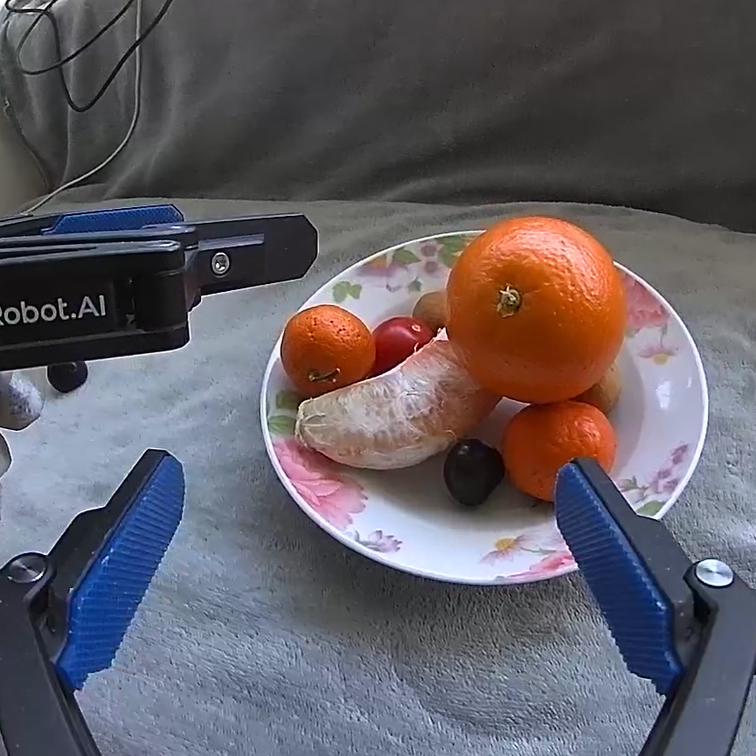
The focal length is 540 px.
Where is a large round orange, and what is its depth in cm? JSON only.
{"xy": [534, 294], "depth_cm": 15.1}
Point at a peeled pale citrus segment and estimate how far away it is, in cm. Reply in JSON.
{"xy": [403, 417], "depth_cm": 19.4}
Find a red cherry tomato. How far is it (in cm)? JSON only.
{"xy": [398, 337], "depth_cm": 22.5}
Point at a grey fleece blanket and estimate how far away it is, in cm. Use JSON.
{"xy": [310, 720], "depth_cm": 13.8}
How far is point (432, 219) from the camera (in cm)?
33.6
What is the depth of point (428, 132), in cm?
35.7
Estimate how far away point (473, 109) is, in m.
0.34
